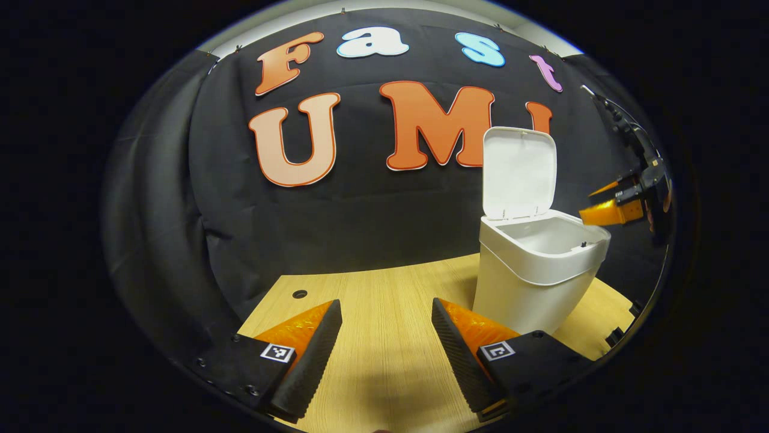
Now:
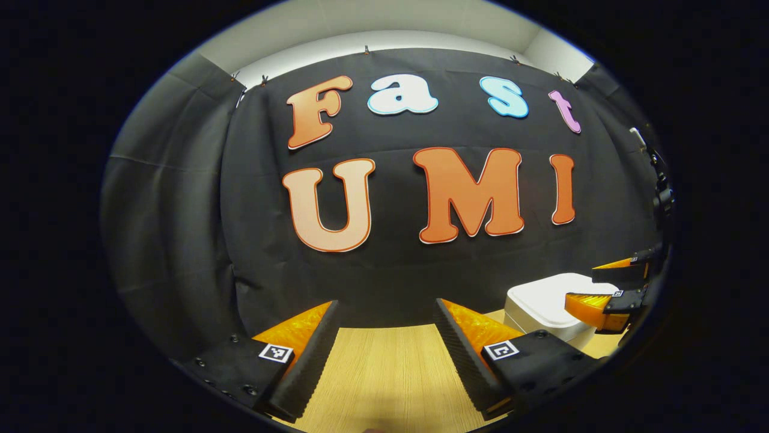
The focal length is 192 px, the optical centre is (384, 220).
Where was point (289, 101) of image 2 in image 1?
[260, 58]
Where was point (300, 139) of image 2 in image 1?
[267, 85]
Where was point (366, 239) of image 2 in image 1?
[332, 168]
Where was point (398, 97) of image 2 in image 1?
[368, 44]
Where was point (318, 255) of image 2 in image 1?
[285, 192]
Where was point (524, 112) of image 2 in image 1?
[500, 62]
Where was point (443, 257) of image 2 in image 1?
[413, 187]
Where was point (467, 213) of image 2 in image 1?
[436, 141]
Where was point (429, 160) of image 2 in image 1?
[396, 91]
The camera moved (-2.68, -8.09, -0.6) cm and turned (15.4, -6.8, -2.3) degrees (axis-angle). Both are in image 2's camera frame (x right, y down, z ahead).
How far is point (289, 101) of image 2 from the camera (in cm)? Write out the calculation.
Match in image 1: (260, 58)
Lens distortion: too large to triangulate
Depth by eye ≈ 53.3 cm
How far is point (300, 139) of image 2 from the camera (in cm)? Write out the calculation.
Match in image 1: (267, 85)
Lens distortion: too large to triangulate
Depth by eye ≈ 53.2 cm
